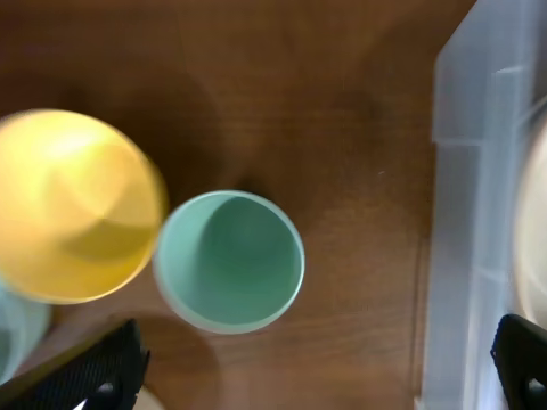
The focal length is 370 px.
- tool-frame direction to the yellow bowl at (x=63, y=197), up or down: Down
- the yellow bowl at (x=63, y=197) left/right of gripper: Left
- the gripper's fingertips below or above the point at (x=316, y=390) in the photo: Above
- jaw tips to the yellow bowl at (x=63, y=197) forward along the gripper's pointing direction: 17.5 cm
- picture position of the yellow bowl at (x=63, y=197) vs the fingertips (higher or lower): Higher
